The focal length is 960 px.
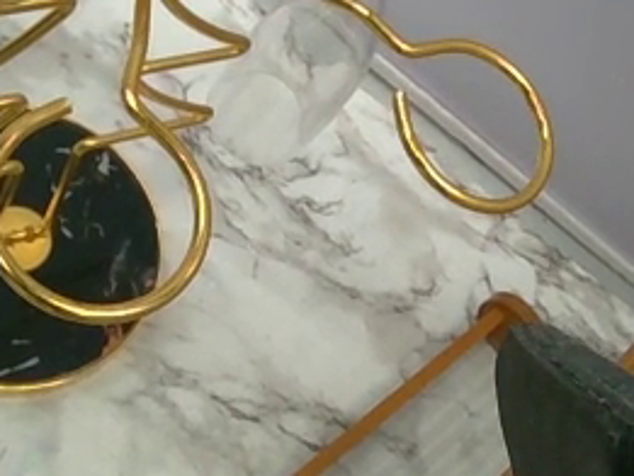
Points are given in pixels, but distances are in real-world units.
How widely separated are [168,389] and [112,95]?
176 millimetres

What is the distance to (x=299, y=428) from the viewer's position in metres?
0.532

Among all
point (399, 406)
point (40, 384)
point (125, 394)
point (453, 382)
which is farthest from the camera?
point (453, 382)

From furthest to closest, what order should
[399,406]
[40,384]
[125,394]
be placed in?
[399,406] → [125,394] → [40,384]

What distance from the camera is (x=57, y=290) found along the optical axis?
48.1 cm

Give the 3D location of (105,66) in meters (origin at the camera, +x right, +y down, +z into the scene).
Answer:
(-0.126, -0.102, 0.562)

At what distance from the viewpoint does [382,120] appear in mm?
635

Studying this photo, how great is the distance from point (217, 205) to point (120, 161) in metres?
0.067

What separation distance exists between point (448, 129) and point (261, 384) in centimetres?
23.5

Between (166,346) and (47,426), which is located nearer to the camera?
(47,426)

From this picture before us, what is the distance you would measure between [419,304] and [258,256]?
4.22 inches

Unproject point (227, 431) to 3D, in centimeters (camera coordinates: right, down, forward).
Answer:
(-4.9, 10.3, 51.3)

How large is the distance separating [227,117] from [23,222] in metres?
0.130

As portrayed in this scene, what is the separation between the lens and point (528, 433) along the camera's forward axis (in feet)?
0.448

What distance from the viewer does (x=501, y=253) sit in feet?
2.086

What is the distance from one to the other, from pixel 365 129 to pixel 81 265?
0.221m

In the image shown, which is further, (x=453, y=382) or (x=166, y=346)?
(x=453, y=382)

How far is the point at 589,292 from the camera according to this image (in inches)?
25.78

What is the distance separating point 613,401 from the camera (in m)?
0.109

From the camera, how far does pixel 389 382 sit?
0.566m

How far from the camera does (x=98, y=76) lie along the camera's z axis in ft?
1.831

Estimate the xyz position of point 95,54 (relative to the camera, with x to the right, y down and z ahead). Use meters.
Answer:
(-0.132, -0.109, 0.563)
